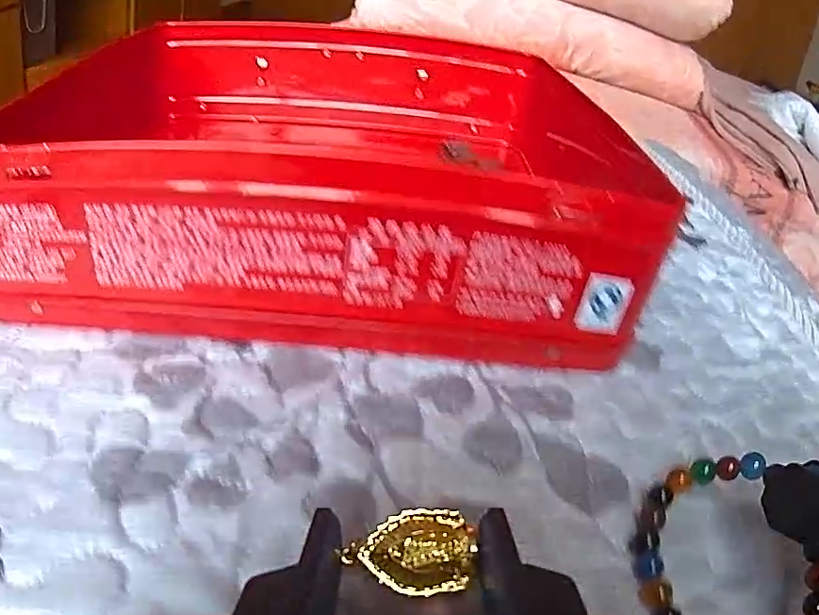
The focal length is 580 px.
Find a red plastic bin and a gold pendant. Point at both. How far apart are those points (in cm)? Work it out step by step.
Red plastic bin: pixel (293, 183), depth ≈ 14.7 cm
Gold pendant: pixel (418, 553), depth ≈ 12.8 cm
Difference across the image ≈ 9.8 cm
Depth difference = 14.7 − 12.8 = 1.9 cm
Straight-line distance = √(difference across the image² + depth difference²) = √(9.8² + 1.9²) = 10.0 cm
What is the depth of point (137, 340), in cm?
17.7
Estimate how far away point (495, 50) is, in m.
0.314
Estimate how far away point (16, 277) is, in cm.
16.1
